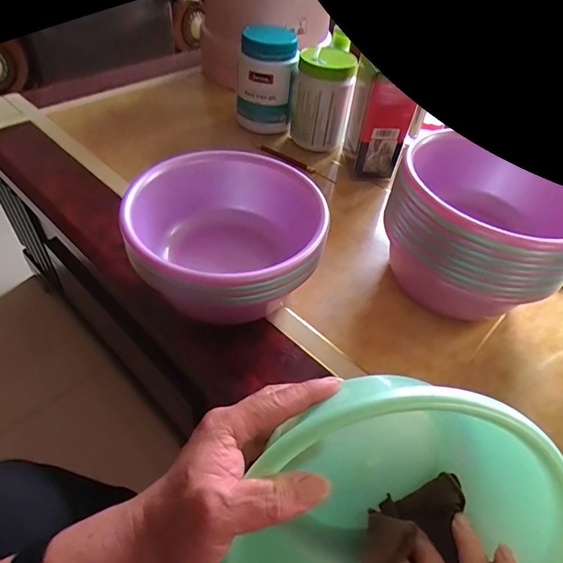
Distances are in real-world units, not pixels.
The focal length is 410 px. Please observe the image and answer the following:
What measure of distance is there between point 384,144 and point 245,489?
0.634 meters

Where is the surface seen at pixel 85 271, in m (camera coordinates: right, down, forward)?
(-0.392, -0.021, 0.823)

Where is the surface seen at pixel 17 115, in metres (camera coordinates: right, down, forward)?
(-0.506, -0.318, 0.790)

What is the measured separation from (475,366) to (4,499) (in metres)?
0.474

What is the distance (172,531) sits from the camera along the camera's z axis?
0.708 feet

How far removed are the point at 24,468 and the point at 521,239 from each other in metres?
0.502

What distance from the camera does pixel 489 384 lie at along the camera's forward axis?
1.532ft

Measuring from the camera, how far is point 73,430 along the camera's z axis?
95.1 cm

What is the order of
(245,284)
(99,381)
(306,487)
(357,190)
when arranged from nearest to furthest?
(306,487), (245,284), (357,190), (99,381)

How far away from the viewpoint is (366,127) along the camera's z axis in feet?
2.198

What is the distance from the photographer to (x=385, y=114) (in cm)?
66.1

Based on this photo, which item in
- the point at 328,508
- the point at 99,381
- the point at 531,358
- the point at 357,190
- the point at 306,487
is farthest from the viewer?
the point at 99,381

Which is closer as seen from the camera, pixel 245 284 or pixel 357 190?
pixel 245 284

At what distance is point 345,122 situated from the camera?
2.484 feet

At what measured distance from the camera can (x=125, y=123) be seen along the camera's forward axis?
0.722m

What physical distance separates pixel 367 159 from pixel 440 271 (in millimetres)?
303

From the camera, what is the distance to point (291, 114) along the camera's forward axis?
78.4 cm

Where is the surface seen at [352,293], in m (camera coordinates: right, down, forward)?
(0.094, 0.015, 0.543)

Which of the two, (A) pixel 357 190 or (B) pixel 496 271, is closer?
(B) pixel 496 271

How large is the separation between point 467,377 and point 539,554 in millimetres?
214

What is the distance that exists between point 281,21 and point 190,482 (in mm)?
933

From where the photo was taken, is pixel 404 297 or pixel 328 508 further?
pixel 404 297

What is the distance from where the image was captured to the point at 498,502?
299mm
